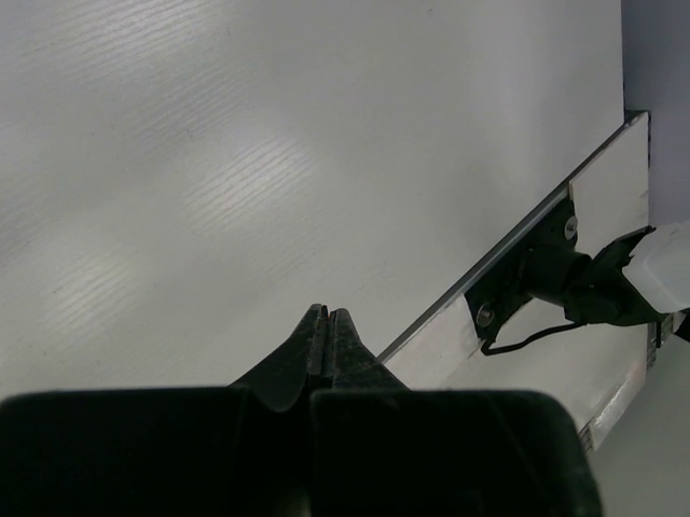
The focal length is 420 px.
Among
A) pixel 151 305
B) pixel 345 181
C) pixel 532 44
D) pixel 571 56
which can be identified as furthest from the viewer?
pixel 571 56

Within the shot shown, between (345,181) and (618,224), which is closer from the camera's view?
(345,181)

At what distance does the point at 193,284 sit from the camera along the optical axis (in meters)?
0.274

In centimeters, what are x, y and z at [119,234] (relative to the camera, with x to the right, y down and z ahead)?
(-13.2, -1.7, 24.1)

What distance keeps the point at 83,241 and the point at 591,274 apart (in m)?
0.412

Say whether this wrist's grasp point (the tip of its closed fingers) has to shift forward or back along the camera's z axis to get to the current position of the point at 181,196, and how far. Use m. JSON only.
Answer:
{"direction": "forward", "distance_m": 0.106}

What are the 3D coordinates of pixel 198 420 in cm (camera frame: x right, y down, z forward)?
(-1.2, 1.2, 3.3)

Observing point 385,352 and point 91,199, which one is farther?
point 385,352

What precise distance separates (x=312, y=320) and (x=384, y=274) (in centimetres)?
25.2

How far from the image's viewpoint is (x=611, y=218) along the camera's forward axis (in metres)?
0.586

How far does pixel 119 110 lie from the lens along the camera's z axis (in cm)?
22.5

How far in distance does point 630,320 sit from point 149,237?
0.405 meters

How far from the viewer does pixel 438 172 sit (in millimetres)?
377

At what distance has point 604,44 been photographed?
47.7 centimetres

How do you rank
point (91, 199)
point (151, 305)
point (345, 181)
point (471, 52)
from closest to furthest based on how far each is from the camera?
point (91, 199) → point (151, 305) → point (345, 181) → point (471, 52)

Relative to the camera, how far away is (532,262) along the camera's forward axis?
465 mm

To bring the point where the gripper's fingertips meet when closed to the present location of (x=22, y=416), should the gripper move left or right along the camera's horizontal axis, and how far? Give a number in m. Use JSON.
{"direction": "left", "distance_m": 0.020}

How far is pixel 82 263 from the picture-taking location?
0.234m

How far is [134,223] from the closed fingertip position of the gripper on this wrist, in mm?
157

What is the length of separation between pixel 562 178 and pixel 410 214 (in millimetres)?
244

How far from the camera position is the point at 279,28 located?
263mm

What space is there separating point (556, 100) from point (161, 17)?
1.313 ft

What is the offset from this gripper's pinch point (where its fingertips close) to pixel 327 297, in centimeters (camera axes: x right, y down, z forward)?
(-1.1, 1.1, 19.3)

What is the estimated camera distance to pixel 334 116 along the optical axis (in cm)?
30.2

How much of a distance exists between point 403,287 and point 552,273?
173mm

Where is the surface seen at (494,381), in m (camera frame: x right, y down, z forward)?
(0.186, 0.149, 0.533)

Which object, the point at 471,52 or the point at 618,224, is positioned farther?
the point at 618,224
